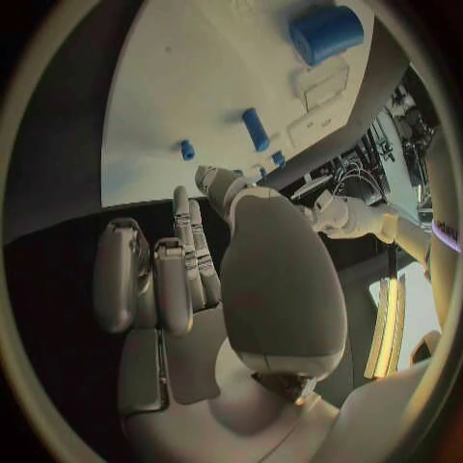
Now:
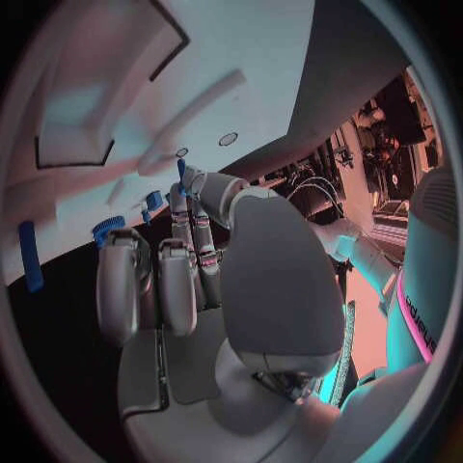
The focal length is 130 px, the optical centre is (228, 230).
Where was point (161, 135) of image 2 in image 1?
[309, 113]
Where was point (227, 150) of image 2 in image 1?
[319, 132]
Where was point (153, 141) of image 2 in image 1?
[305, 114]
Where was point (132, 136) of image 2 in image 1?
[303, 108]
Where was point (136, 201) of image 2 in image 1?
[265, 157]
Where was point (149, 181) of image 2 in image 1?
[284, 141]
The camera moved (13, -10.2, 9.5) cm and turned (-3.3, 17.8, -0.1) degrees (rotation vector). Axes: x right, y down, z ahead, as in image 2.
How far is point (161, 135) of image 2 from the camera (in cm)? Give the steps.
Match in image 1: (309, 113)
Lens distortion: too large to triangulate
Estimated depth: about 8.0 cm
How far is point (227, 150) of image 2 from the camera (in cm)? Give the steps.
Match in image 1: (319, 132)
Lens distortion: too large to triangulate
Estimated depth: about 16.1 cm
